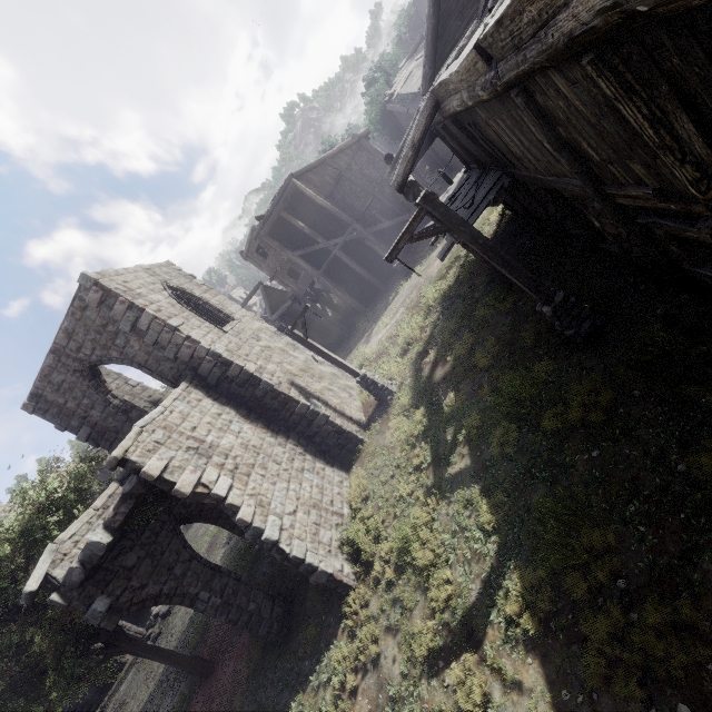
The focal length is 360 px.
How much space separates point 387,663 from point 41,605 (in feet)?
38.2

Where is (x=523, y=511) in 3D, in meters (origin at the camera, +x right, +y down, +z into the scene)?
(3.22, 2.99, 6.85)

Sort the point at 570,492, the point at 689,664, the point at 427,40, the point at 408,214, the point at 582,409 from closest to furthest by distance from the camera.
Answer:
the point at 689,664
the point at 570,492
the point at 582,409
the point at 427,40
the point at 408,214

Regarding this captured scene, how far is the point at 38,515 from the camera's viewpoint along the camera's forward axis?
9.98 m

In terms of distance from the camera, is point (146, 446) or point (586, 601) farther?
point (146, 446)

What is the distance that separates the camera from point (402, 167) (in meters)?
10.0

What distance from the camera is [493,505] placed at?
7.52 metres

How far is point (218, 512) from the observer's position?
1268 cm

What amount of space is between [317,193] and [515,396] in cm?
2402

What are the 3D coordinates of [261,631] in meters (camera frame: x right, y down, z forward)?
(-2.75, 8.04, 10.40)

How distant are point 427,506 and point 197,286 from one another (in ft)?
46.2

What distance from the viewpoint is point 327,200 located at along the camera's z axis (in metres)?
27.6

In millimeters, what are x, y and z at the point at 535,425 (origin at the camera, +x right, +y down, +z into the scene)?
(3931, 1521, 7789)

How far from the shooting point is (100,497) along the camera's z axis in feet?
34.9

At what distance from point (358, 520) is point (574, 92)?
440 inches

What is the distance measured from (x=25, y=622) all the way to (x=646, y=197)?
17.9 m

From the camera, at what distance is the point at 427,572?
797 cm

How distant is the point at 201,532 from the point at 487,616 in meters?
26.8

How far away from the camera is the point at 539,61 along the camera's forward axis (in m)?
4.01

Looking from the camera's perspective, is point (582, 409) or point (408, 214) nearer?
point (582, 409)

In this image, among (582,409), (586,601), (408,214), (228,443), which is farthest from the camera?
(408,214)

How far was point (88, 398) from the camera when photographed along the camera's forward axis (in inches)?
516

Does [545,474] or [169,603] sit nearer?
[545,474]
